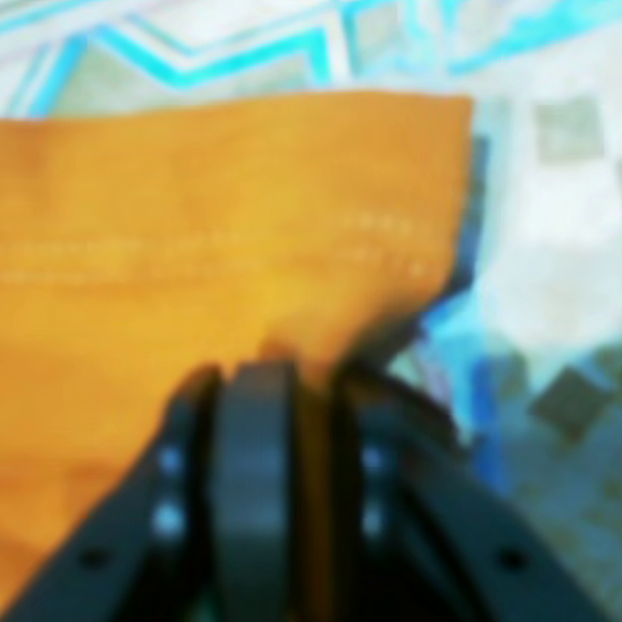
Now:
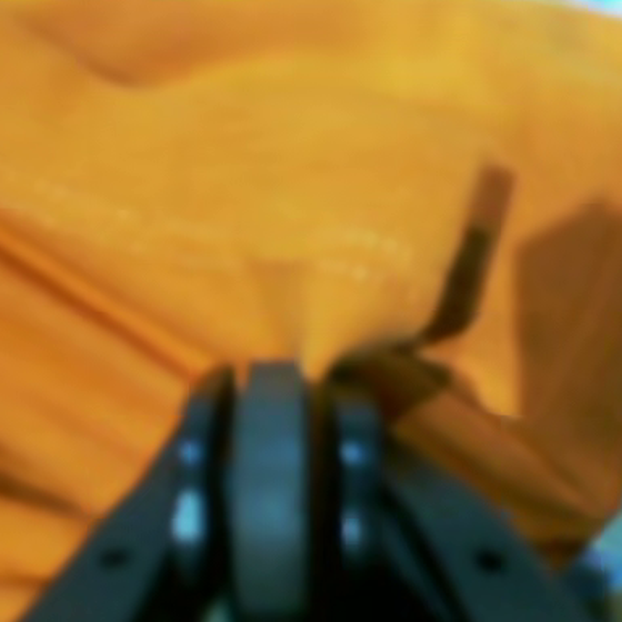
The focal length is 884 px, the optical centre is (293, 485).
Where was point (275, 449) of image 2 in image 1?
moved
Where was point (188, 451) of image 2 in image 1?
on the gripper
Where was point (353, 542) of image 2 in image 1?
on the gripper
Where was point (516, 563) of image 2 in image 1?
on the gripper
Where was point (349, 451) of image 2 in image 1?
on the gripper
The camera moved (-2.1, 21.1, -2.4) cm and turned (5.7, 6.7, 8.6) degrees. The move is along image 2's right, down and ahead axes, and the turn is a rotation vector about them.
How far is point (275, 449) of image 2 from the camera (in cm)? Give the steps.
In image 1: it moved, so can't triangulate
Estimated depth: about 9.4 cm
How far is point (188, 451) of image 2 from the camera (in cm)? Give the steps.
In image 1: it moves with the camera, so can't triangulate
Estimated depth: about 9.5 cm
